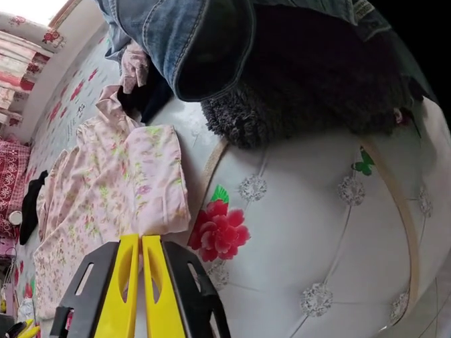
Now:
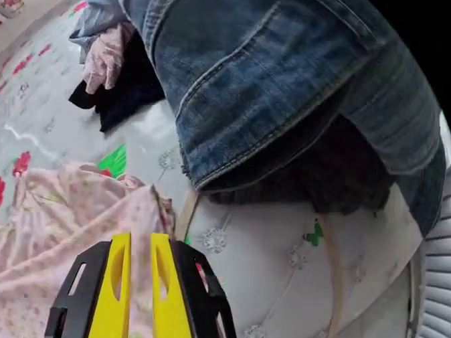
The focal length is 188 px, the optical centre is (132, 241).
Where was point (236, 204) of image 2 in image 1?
[267, 144]
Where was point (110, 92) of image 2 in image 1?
[143, 88]
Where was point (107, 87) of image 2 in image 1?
[139, 84]
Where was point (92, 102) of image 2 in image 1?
[133, 102]
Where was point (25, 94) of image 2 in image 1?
[82, 113]
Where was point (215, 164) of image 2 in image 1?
[174, 65]
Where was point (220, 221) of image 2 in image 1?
[256, 167]
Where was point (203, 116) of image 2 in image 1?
[155, 42]
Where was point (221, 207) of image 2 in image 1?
[253, 151]
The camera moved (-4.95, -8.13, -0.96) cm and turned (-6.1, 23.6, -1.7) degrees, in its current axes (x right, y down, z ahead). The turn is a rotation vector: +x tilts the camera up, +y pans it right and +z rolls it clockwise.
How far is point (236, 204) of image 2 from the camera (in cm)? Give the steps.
Match in image 1: (267, 144)
Lens distortion: too large to triangulate
Depth by eye ≈ 22.6 cm
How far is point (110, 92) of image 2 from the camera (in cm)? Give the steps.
Match in image 1: (143, 88)
Lens distortion: too large to triangulate
Depth by eye ≈ 28.6 cm
